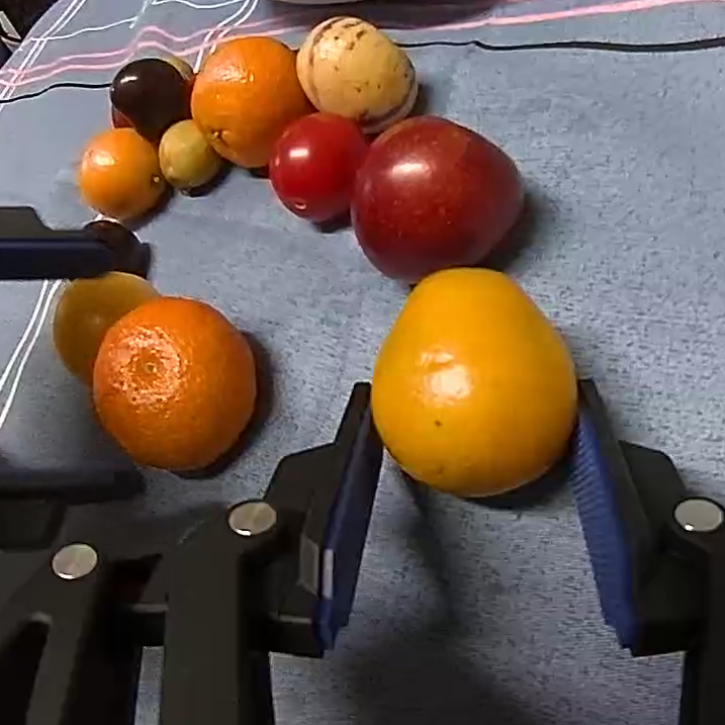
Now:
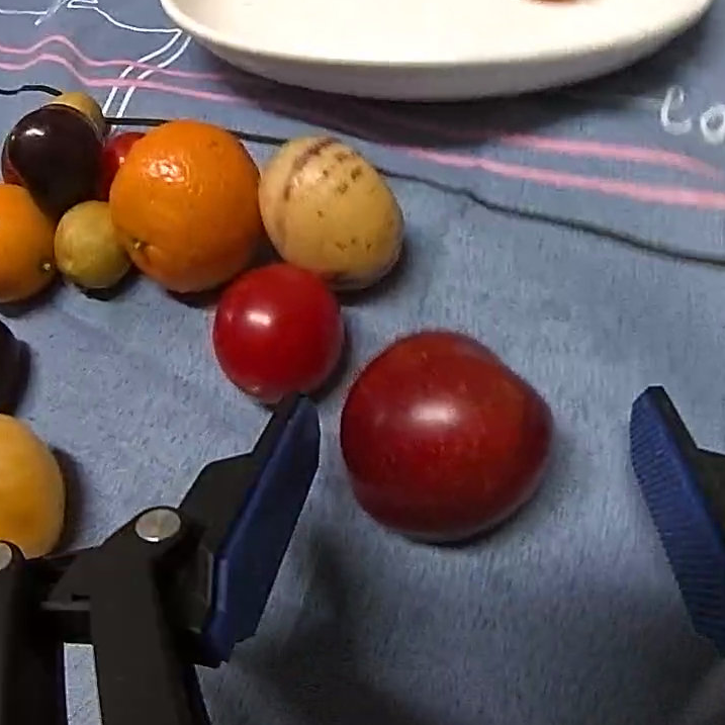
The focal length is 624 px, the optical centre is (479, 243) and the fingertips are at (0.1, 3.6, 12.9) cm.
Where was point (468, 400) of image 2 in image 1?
[436, 155]
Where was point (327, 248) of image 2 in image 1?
[347, 93]
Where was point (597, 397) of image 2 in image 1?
[574, 163]
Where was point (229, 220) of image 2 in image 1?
[276, 96]
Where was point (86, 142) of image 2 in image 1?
[172, 79]
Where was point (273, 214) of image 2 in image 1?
[306, 80]
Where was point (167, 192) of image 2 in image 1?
[227, 86]
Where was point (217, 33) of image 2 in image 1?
out of view
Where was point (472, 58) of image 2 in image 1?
out of view
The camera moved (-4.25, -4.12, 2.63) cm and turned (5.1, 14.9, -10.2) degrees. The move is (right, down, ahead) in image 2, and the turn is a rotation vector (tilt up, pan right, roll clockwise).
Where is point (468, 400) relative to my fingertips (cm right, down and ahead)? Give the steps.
Match in image 1: (436, 155)
Lens distortion: small
Without the rotation = (436, 155) rotated by (-5.1, -14.9, 10.2) degrees = (280, 187)
Disparity in y = 187 - 400 = -213 px
Pixels from centre = 187 - 243 = -56 px
Depth = (focal length · move down - pixels from centre · move ahead) / disparity = (624 · (-4.12) - (-56) · 2.63) / (-213) = (-2570.88 - (-147.28)) / (-213) = -2423.6 / (-213) = 11.4 cm
Right of the camera = (x - centre x) · depth / focal length = (468 - 479) · 11.4 / 624 = -0.2 cm
Down from the camera = (y - centre y) · depth / focal length = (400 - 243) · 11.4 / 624 = 2.9 cm
From the fingertips = (right, down, depth) - fingertips = (-0.2, 2.9, 11.4) - (0.1, 3.6, 12.9) = (-0.3, -0.7, -1.5) cm
Is that point where the fingertips would close? maybe
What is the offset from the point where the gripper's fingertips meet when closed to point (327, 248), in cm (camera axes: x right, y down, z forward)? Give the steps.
Match in image 1: (347, 93)
Lens distortion: small
Without the rotation = (347, 93) rotated by (-5.1, -14.9, 10.2) degrees = (196, 103)
Disparity in y = 103 - 248 = -145 px
Pixels from centre = 103 - 243 = -140 px
Depth = (focal length · move down - pixels from centre · move ahead) / disparity = (624 · (-4.12) - (-140) · 2.63) / (-145) = (-2570.88 - (-368.2)) / (-145) = -2202.68 / (-145) = 15.2 cm
Right of the camera = (x - centre x) · depth / focal length = (327 - 479) · 15.2 / 624 = -3.7 cm
Down from the camera = (y - centre y) · depth / focal length = (248 - 243) · 15.2 / 624 = 0.1 cm
From the fingertips = (right, down, depth) - fingertips = (-3.7, 0.1, 15.2) - (0.1, 3.6, 12.9) = (-3.8, -3.5, 2.3) cm
Is that point where the fingertips would close? no
